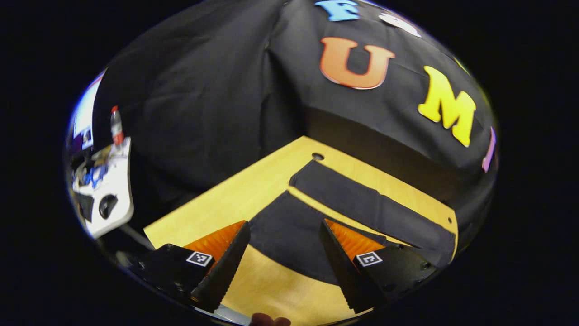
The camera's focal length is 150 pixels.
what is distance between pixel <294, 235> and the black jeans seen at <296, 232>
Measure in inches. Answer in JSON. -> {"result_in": 0.3}
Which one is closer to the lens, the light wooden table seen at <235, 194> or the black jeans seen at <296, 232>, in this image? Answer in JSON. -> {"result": "black jeans"}
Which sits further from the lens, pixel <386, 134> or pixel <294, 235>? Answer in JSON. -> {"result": "pixel <386, 134>"}
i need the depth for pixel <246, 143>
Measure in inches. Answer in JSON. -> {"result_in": 27.3}
